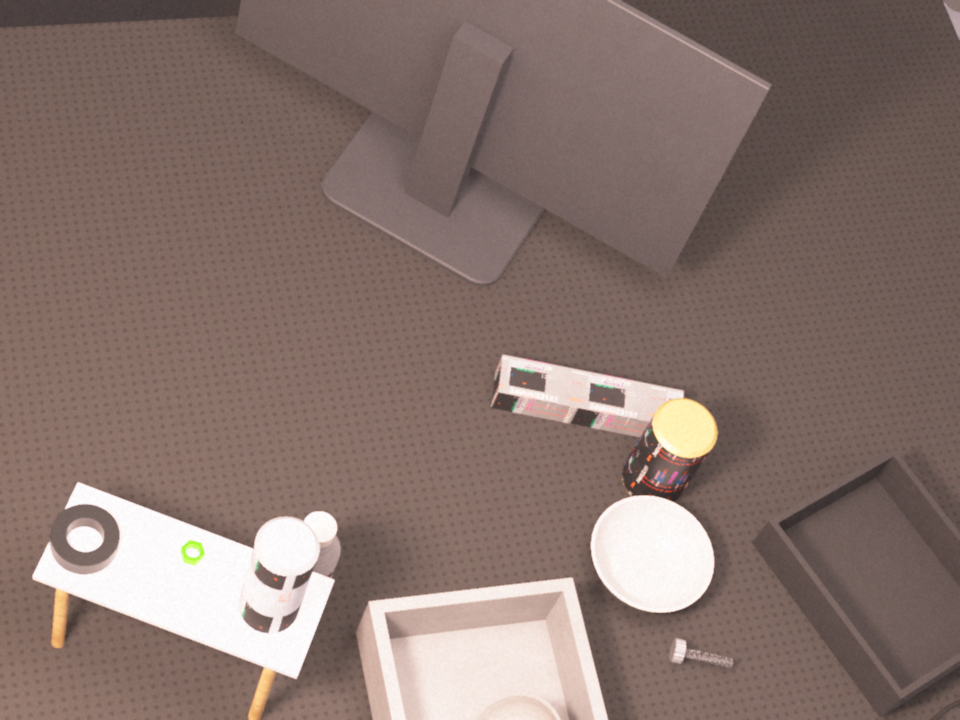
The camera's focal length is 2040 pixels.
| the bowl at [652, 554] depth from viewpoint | 6.8 ft. |
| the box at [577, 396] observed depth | 6.9 ft. |
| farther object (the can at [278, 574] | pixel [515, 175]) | Pixel [515, 175]. |
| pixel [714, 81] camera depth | 6.2 ft. |
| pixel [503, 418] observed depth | 6.9 ft. |
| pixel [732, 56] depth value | 7.9 ft. |
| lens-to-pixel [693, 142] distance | 6.5 ft. |
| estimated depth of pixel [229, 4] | 10.5 ft. |
